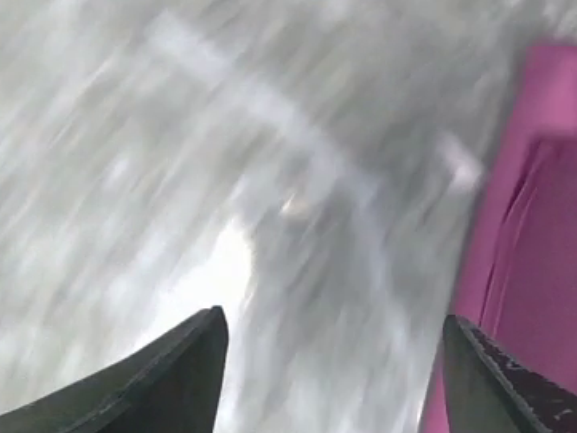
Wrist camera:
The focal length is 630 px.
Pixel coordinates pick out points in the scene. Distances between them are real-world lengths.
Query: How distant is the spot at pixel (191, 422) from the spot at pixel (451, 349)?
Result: Roughly 5.8 cm in a straight line.
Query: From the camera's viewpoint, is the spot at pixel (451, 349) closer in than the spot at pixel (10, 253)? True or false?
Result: true
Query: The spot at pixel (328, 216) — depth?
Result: 23.6 cm from the camera.
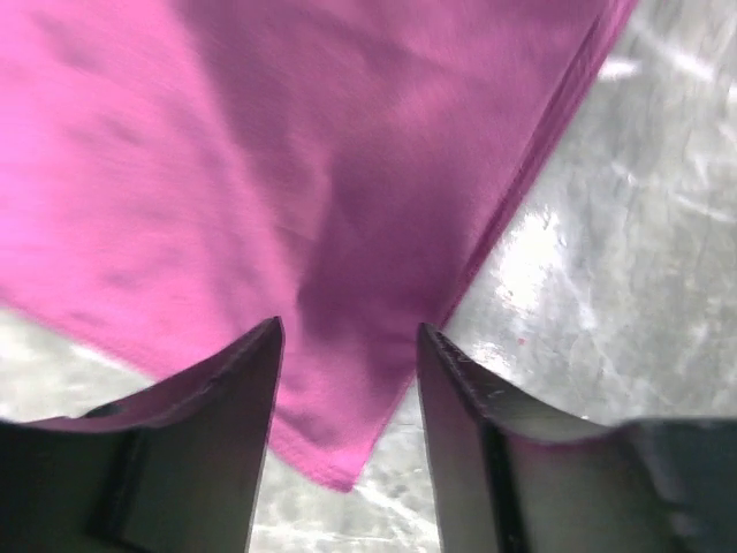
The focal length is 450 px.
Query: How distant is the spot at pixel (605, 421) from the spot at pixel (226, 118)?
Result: Roughly 18.3 cm in a straight line.
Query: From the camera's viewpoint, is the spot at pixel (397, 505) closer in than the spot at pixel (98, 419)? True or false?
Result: false
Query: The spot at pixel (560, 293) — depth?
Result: 16.3 cm from the camera.
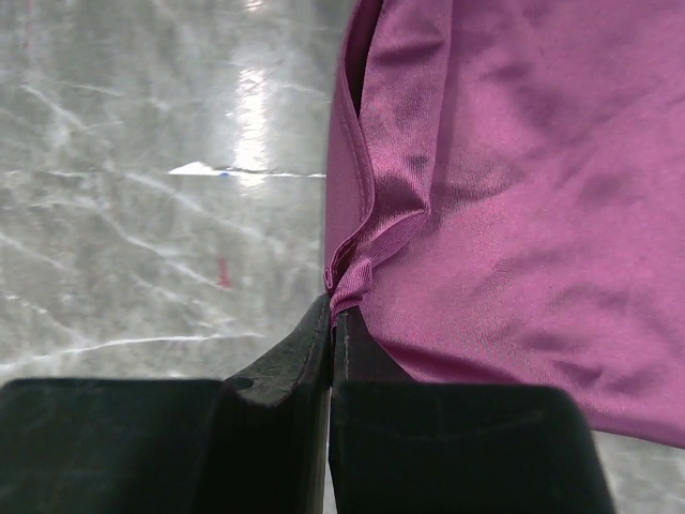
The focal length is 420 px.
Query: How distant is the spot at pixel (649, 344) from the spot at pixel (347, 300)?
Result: Roughly 15.1 cm in a straight line.
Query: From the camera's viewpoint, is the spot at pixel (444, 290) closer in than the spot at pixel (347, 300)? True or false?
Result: false
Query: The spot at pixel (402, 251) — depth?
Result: 19.2 cm from the camera.
